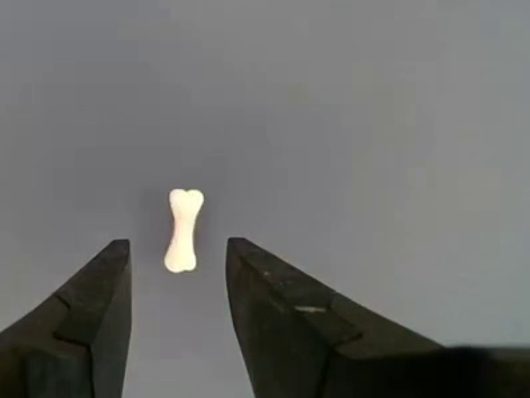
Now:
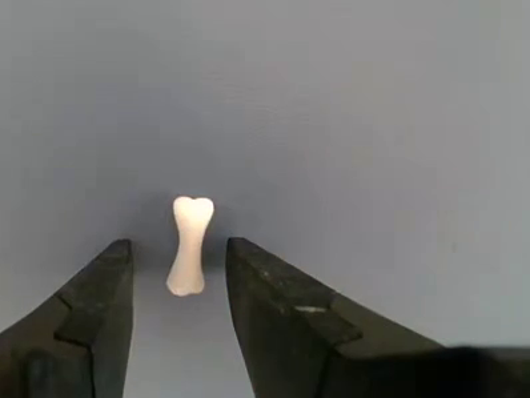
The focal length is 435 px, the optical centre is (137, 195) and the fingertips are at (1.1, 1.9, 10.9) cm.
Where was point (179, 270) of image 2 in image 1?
[174, 250]
